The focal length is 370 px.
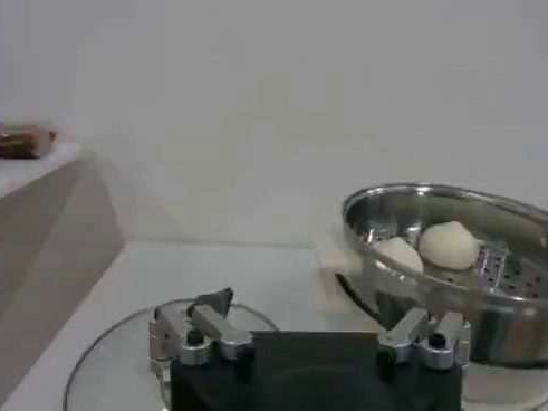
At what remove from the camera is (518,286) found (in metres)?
0.44

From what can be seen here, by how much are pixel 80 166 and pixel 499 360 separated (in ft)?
2.49

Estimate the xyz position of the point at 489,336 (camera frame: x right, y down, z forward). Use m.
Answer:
(0.186, 0.113, 0.308)

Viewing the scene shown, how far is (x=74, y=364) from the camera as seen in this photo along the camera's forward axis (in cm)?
49.7

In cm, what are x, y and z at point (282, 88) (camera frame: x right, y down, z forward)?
(1.7, -21.2, 66.8)

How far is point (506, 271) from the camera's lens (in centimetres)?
46.9

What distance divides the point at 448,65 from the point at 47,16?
696 mm

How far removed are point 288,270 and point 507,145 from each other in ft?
1.60

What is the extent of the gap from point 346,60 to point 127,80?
0.39 m

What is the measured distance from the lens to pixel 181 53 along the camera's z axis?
0.65 meters

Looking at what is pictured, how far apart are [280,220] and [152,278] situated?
276 mm

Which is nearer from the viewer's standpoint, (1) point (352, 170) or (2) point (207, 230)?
(1) point (352, 170)

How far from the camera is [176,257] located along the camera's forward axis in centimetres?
75.3

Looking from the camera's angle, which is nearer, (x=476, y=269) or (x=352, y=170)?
(x=476, y=269)

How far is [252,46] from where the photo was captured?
2.098ft

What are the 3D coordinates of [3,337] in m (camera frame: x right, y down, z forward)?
(-0.680, 0.333, 0.948)

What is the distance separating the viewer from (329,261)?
1.270ft

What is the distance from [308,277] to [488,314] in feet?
1.36

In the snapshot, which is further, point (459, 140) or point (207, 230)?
point (207, 230)

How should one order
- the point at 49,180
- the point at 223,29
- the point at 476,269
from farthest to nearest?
1. the point at 49,180
2. the point at 223,29
3. the point at 476,269

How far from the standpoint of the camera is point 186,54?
2.133 ft

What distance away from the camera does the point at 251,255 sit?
0.76 metres

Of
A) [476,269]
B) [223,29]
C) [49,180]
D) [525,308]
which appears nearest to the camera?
[525,308]
